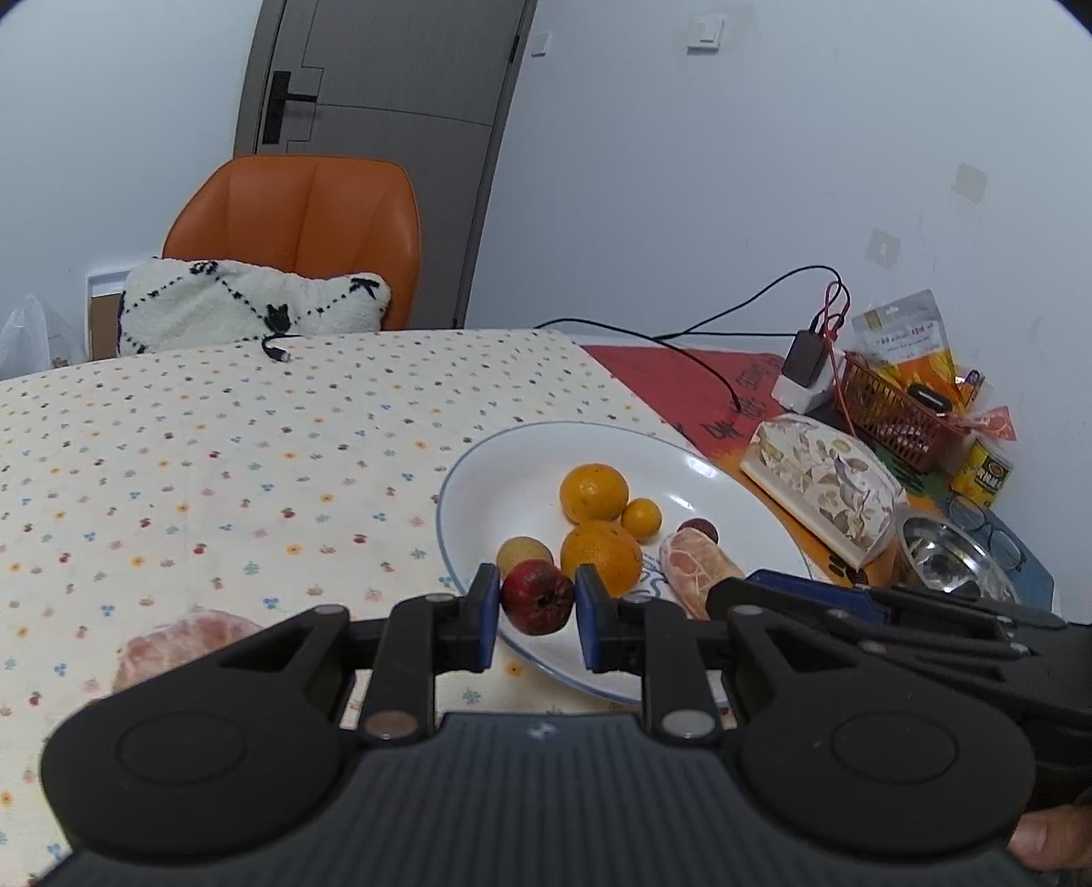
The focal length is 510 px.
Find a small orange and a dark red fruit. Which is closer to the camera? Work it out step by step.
Small orange: at (593, 490), depth: about 28.7 cm
Dark red fruit: at (536, 592), depth: about 14.2 cm
Comparison: 14.2 < 28.7
Closer to the camera: dark red fruit
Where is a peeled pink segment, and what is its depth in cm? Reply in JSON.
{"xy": [691, 561], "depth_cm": 25.9}
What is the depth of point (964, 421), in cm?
50.5
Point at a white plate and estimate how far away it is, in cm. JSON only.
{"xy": [498, 494], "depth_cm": 28.7}
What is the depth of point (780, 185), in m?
0.782
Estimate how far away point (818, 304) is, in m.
0.777
